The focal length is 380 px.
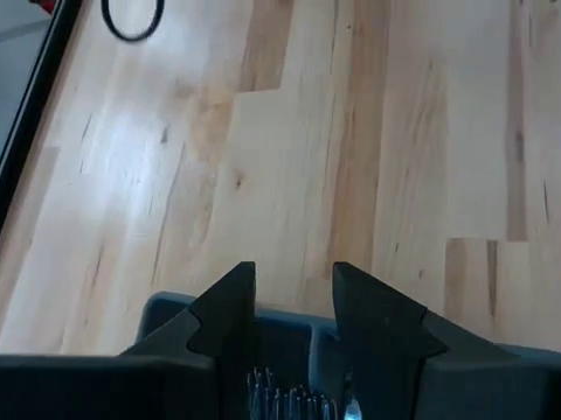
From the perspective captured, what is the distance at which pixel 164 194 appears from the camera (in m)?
0.34

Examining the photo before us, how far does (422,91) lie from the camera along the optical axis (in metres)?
0.28

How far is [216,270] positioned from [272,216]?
2.38 inches

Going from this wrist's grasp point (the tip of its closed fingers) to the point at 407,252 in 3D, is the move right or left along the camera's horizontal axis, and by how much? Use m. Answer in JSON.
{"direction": "right", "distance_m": 0.076}

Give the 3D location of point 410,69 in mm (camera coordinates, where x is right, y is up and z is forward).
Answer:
(97, 105, 287)

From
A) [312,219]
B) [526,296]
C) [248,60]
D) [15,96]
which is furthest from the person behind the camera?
[15,96]

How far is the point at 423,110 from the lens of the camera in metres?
0.27

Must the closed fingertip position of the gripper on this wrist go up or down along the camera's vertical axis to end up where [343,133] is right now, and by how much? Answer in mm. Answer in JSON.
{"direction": "up", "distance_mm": 78}

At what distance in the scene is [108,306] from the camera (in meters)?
0.32

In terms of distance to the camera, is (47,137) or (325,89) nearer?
(325,89)

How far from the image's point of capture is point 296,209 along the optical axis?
0.28 m

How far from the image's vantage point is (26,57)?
206.2cm

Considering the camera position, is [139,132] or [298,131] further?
[139,132]

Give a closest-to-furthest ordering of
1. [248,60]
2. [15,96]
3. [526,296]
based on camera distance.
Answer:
[526,296]
[248,60]
[15,96]

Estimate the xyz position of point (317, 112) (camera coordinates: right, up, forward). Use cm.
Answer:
(2.9, 7.8, 30.4)

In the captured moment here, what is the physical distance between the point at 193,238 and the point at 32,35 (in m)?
2.51

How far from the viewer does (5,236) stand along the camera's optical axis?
0.40 m

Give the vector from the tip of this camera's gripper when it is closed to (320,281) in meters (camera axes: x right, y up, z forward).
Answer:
(0.022, -0.029, 0.150)

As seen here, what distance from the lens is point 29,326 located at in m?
0.34

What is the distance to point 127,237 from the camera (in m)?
0.34

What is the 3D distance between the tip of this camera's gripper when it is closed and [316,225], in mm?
165

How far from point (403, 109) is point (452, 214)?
0.09 metres

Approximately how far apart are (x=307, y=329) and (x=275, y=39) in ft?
0.86

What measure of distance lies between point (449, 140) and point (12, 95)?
7.950ft

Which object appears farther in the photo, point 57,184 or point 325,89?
point 57,184

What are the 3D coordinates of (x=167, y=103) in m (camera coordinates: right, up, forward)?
(-0.112, 0.106, 0.371)

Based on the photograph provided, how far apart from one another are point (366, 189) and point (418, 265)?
0.206ft
